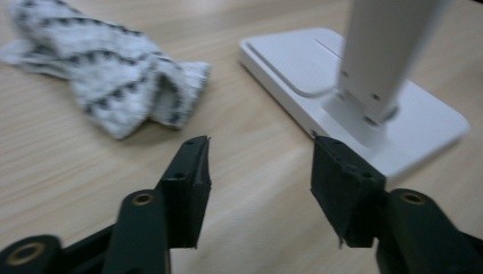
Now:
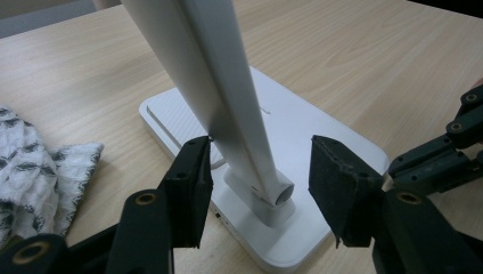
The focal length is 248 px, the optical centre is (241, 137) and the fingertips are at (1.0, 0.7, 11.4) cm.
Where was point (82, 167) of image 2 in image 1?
[196, 78]
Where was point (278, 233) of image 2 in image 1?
[372, 152]
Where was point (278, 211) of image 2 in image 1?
[375, 134]
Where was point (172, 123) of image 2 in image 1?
[274, 58]
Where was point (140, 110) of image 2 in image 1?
[241, 45]
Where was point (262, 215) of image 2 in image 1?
[357, 135]
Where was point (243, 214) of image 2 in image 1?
[339, 132]
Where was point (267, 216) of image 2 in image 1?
[362, 136]
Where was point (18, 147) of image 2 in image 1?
[147, 52]
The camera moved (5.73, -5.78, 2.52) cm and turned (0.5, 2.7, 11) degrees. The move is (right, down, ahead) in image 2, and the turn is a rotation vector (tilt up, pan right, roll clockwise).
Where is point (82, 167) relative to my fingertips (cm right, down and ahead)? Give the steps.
Match in image 1: (196, 78)
Lens distortion: small
Corrected for the turn = (196, 78) rotated by (-0.5, -2.7, -11) degrees = (174, 91)
Disparity in x = 174 - 82 = 92 px
Pixels from centre = 174 - 241 = -67 px
Depth = (focal length · move right - pixels from centre · move ahead) / disparity = (248 · 5.73 - (-67) · 2.52) / 92 = (1421.04 - (-168.84)) / 92 = 1589.88 / 92 = 17.3 cm
Right of the camera = (x - centre x) · depth / focal length = (82 - 241) · 17.3 / 248 = -11.1 cm
Down from the camera = (y - centre y) · depth / focal length = (167 - 137) · 17.3 / 248 = 2.1 cm
Offset = (right, down, depth) - fingertips = (-11.1, 2.1, 17.3) - (1.0, 0.7, 11.4) = (-12.1, 1.4, 5.9) cm
Would closing now pinch that exact spot? no
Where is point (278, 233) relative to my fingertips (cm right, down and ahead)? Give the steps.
Match in image 1: (372, 152)
Lens distortion: small
Corrected for the turn = (372, 152) rotated by (-0.5, -2.7, -11) degrees = (358, 130)
Disparity in y = 130 - 233 = -103 px
Pixels from centre = 130 - 137 = -7 px
Depth = (focal length · move down - pixels from centre · move ahead) / disparity = (248 · (-5.78) - (-7) · 2.52) / (-103) = (-1433.44 - (-17.64)) / (-103) = -1415.8 / (-103) = 13.7 cm
Right of the camera = (x - centre x) · depth / focal length = (278 - 241) · 13.7 / 248 = 2.0 cm
Down from the camera = (y - centre y) · depth / focal length = (233 - 137) · 13.7 / 248 = 5.3 cm
Offset = (right, down, depth) - fingertips = (2.0, 5.3, 13.7) - (1.0, 0.7, 11.4) = (1.0, 4.6, 2.3) cm
Would closing now pinch that exact spot? no
